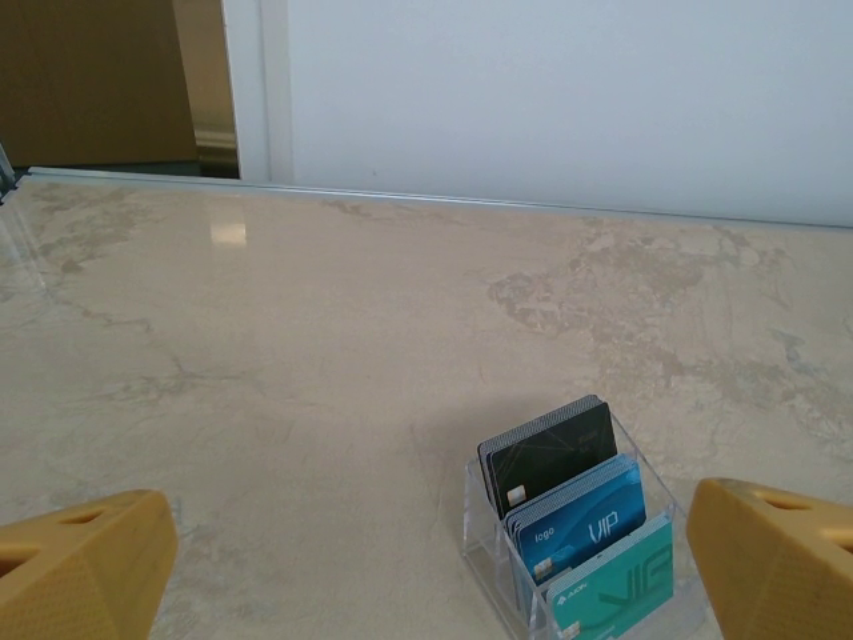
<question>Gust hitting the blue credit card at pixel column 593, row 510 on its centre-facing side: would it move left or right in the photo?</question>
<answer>right</answer>
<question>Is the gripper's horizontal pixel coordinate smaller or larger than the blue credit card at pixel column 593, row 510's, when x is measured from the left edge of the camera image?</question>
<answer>smaller</answer>
